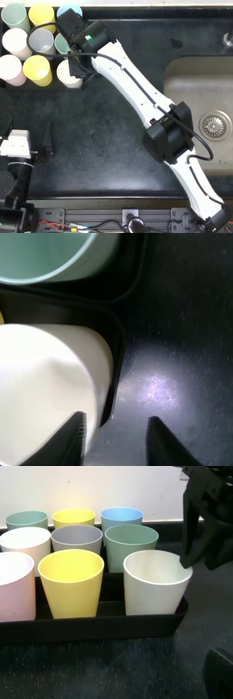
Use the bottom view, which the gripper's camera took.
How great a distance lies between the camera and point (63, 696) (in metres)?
0.223

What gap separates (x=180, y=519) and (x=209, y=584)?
0.188m

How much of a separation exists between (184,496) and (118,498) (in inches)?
11.02

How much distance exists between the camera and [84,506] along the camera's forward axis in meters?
0.488

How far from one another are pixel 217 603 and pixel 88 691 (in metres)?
0.237

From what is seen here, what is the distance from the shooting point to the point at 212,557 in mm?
230

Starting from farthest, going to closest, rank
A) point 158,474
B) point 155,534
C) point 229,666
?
1. point 158,474
2. point 155,534
3. point 229,666

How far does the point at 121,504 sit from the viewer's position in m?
0.498

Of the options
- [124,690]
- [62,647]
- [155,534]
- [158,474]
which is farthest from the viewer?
[158,474]

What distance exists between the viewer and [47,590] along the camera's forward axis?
0.256 m

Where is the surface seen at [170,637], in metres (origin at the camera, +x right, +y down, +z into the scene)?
(0.066, 0.070, 0.302)

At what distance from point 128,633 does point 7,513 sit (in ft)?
1.220

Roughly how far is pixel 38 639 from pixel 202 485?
0.233 m

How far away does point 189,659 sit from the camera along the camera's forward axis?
0.276m

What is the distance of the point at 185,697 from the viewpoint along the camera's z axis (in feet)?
0.775

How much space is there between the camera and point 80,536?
1.218 feet

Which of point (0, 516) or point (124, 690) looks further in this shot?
point (0, 516)

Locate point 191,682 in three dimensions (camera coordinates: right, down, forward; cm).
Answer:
(7.7, 10.4, 25.1)

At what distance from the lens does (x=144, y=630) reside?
0.286m

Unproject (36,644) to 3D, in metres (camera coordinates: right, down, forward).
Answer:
(-0.100, 0.078, 0.275)

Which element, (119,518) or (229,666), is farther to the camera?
(119,518)

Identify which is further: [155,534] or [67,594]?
[155,534]

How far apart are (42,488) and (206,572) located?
35.6 centimetres
